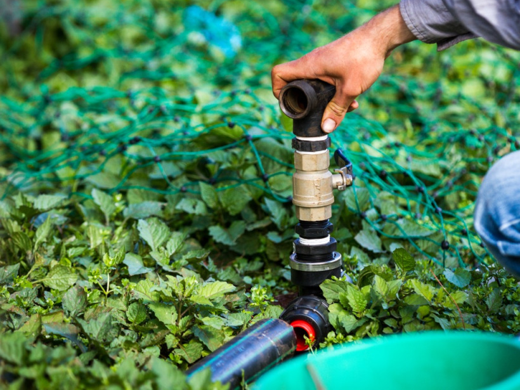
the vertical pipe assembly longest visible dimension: 0.37 metres
